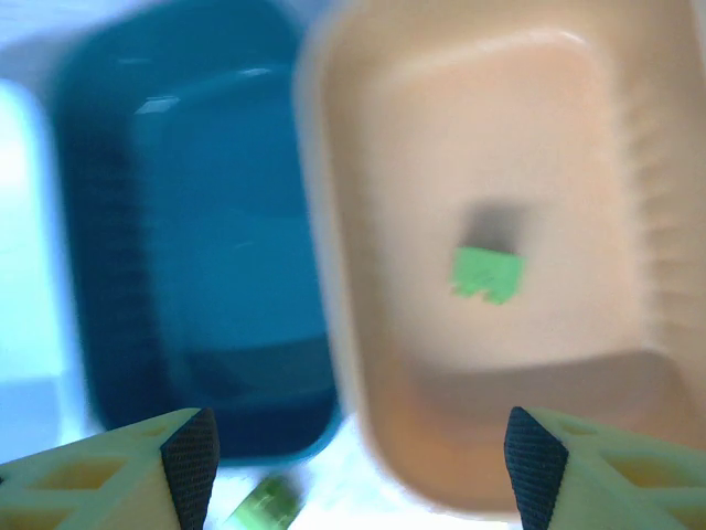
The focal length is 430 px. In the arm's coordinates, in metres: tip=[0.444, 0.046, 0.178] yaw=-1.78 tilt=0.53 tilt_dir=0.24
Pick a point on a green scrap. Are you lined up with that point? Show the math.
Green scrap: at (487, 271)
Going straight down, the gripper lands at: (429, 333)
Gap right in the picture ≈ 0.031 m
Gap up in the picture ≈ 0.035 m
Picture right, in the arm's axes = (cos(yaw), sin(yaw)) = (cos(-1.78), sin(-1.78)) = (-0.208, -0.978)
Picture up, in the arm's axes = (-sin(yaw), cos(yaw)) = (0.978, -0.208)
Move = gap right × picture right + gap up × picture up = 0.031 × (-0.208, -0.978) + 0.035 × (0.978, -0.208) = (0.028, -0.038) m
Target = tip + move = (0.444, 0.046) + (0.028, -0.038) = (0.472, 0.008) m
Distance to move = √(0.028² + (-0.038)²) = 0.047 m
Lined up (within 0.02 m)? 0.047 ≥ 0.02, so no
